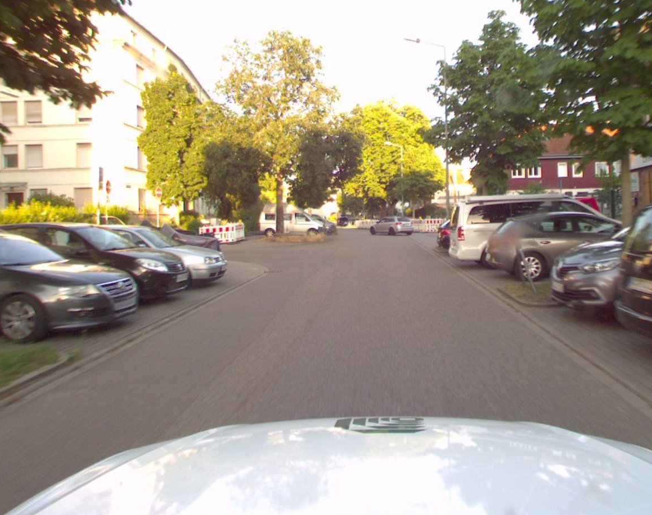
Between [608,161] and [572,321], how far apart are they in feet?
12.6

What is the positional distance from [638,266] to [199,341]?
5181 mm

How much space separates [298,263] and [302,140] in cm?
1446

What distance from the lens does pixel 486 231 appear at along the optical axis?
14.1m

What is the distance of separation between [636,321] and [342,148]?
28256mm

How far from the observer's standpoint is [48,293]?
747cm

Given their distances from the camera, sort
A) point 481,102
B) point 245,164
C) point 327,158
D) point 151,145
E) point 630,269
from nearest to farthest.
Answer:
point 630,269 < point 481,102 < point 245,164 < point 151,145 < point 327,158

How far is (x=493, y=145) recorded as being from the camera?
23498mm

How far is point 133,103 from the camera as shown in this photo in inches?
1561

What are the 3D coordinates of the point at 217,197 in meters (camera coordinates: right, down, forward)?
(-9.30, -5.31, 48.60)

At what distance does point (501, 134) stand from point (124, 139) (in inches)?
1085

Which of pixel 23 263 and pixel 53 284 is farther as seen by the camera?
pixel 23 263

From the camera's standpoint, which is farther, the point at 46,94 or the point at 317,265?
the point at 317,265

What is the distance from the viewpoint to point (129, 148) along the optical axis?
3894cm

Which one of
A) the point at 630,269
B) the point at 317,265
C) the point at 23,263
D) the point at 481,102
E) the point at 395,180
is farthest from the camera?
the point at 395,180

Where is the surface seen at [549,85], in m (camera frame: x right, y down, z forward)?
(4.10, -3.10, 9.42)

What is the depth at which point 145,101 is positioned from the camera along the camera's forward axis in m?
35.1

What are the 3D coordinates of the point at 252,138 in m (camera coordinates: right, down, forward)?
(-4.40, -7.26, 33.50)

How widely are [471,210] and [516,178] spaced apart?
1314 inches

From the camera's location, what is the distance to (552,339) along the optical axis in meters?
6.49

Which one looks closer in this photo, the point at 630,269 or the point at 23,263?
the point at 630,269

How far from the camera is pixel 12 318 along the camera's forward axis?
295 inches

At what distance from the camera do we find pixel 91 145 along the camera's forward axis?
38.4 m
